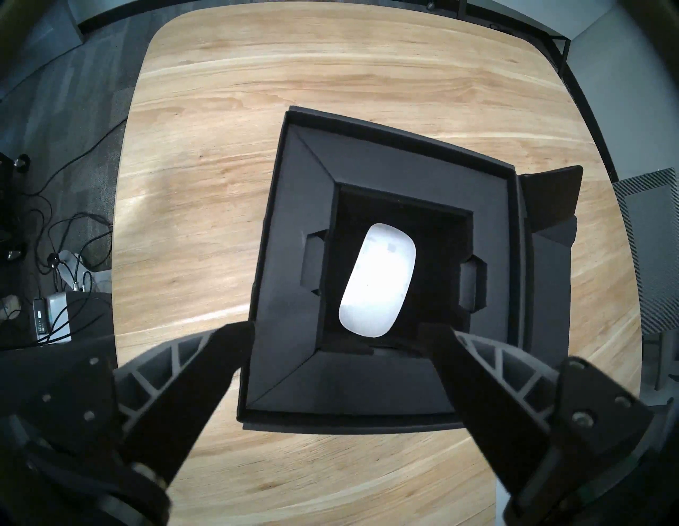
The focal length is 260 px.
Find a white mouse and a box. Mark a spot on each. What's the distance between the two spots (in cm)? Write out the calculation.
White mouse: at (378, 279), depth ~ 23.9 cm
Box: at (293, 176), depth ~ 18.5 cm
Gap in the image plane ~ 10.6 cm
Depth gap = 23.9 - 18.5 = 5.4 cm
Distance = sqrt(gap in the image plane**2 + depth gap**2) = sqrt(10.6**2 + 5.4**2) = 11.9 cm
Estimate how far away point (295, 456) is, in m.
0.286
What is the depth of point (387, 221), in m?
0.248
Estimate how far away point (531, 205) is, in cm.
27.6
